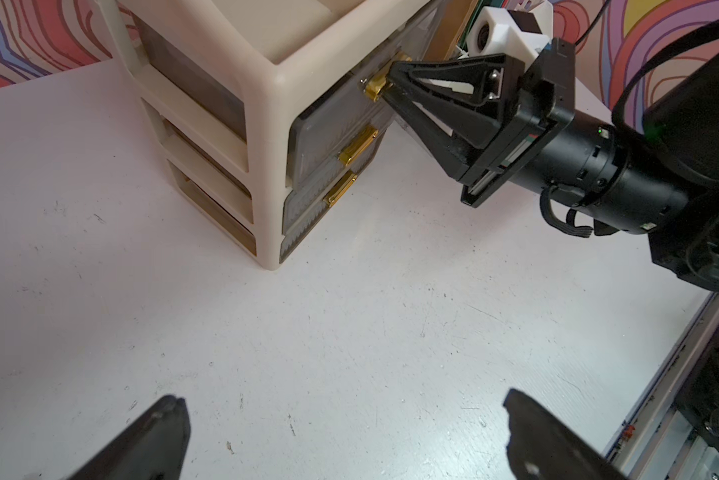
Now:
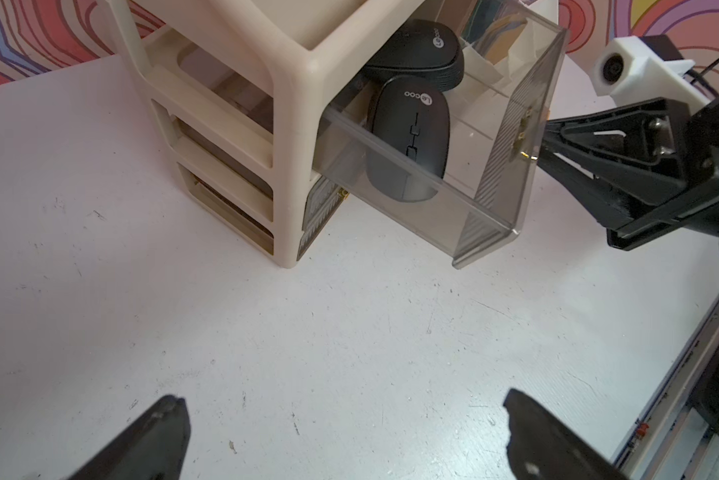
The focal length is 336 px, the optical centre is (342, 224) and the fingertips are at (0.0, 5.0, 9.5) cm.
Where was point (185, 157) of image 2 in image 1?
[175, 156]
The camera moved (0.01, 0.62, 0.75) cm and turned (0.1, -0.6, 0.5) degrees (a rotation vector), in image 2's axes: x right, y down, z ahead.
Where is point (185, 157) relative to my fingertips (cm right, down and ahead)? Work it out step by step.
In image 1: (175, 156)
Lens distortion: small
With the camera's turn undone = (175, 156) rotated by (-0.1, 0.6, -0.5) degrees = (179, 158)
Disparity in x = 179 - 185 = -6 px, too small to triangulate
Estimated depth: about 29.8 cm
Right of the camera: about -13.9 cm
Down from the camera: about -5.6 cm
From the fingertips = (right, down, depth) - fingertips = (-13.9, -5.6, 29.8) - (0.0, 5.0, 9.5) = (-13.9, -10.6, 20.3) cm
Between the fingers? no
